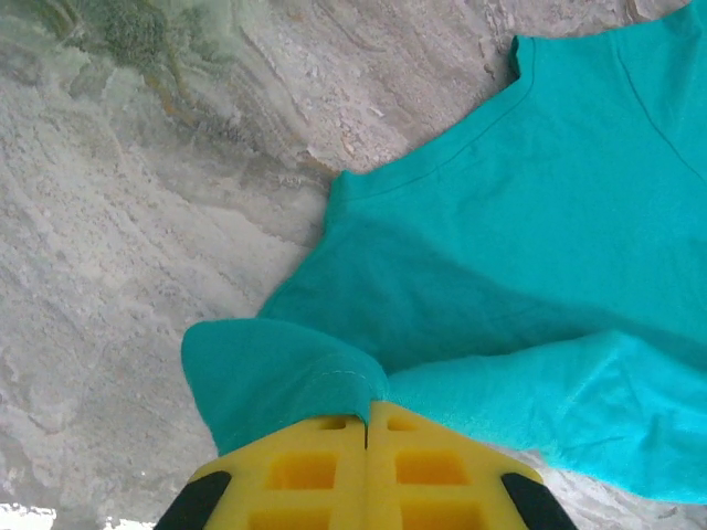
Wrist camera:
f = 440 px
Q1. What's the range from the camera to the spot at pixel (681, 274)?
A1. Approximately 34.4 centimetres.

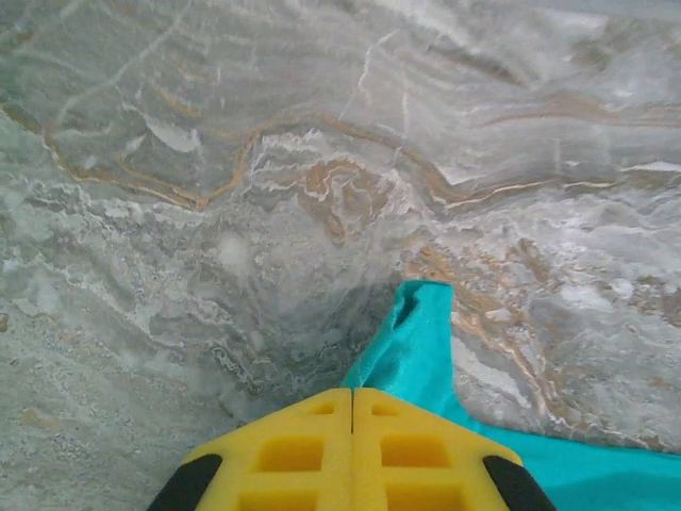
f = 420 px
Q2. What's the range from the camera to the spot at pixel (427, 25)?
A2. Approximately 26.0 centimetres.

